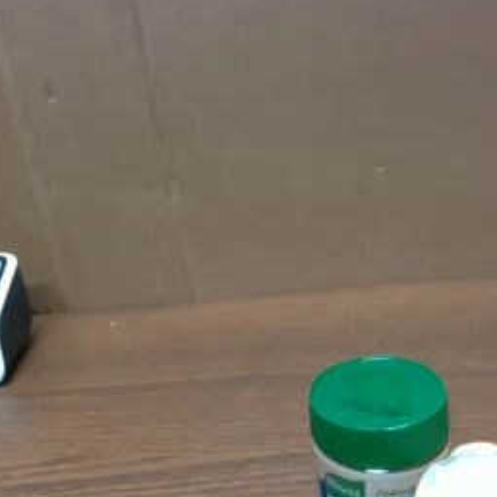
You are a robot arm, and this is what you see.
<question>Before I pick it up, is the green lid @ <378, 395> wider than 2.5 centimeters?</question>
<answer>Yes.</answer>
